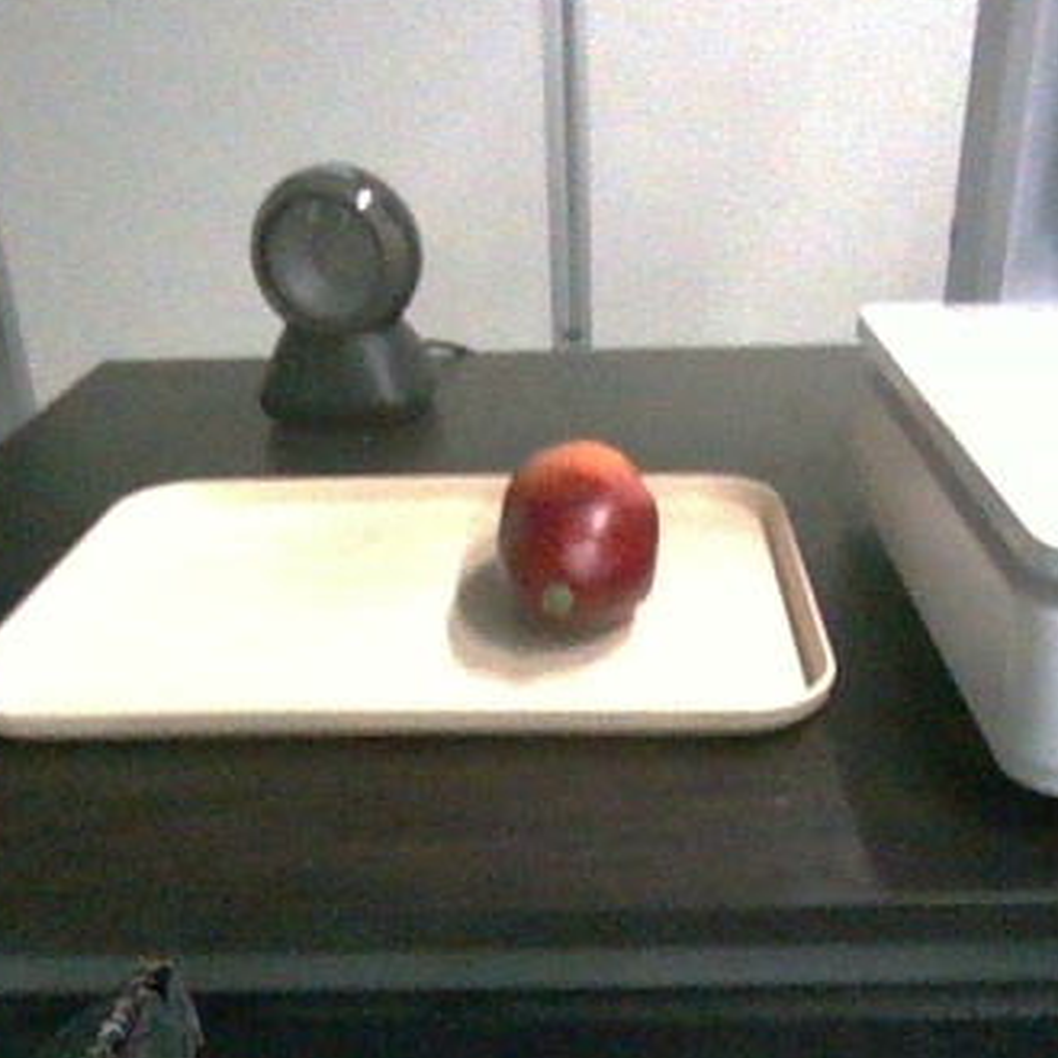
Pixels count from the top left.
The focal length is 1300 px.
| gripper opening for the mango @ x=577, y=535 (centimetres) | 5.8 |
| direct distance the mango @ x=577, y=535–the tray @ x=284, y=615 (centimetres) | 13.0 |
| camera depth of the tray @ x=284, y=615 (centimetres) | 51.3 |
